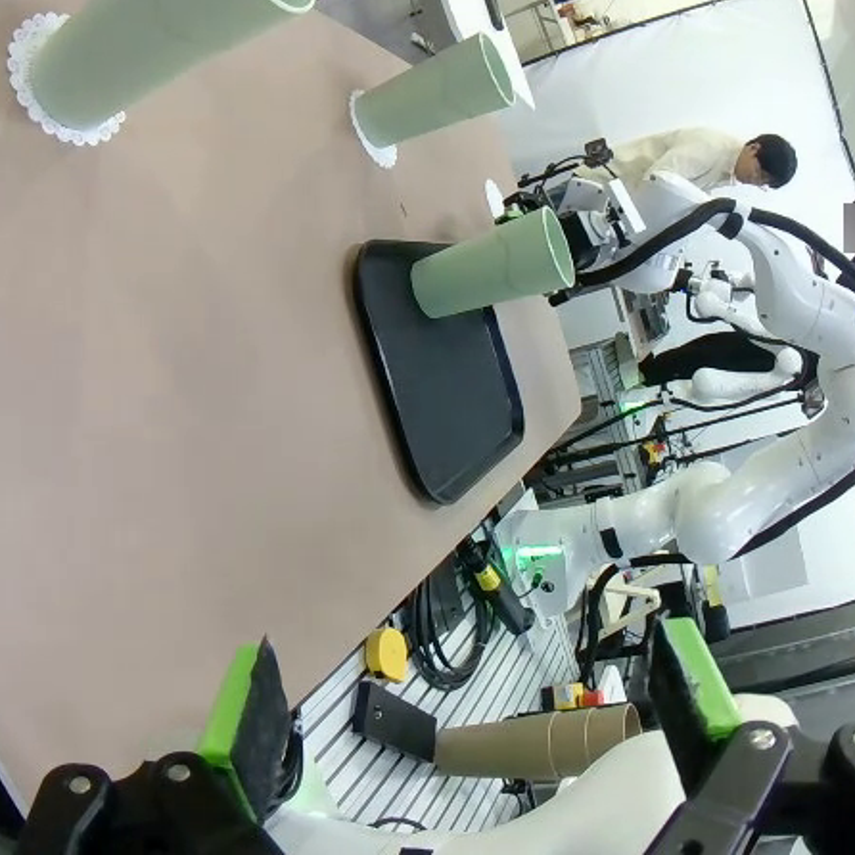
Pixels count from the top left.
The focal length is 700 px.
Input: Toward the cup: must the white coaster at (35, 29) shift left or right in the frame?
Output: right
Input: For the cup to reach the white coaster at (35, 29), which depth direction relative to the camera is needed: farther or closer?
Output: closer
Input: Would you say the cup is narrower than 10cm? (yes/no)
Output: yes
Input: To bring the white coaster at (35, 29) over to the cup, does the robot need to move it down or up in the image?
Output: down
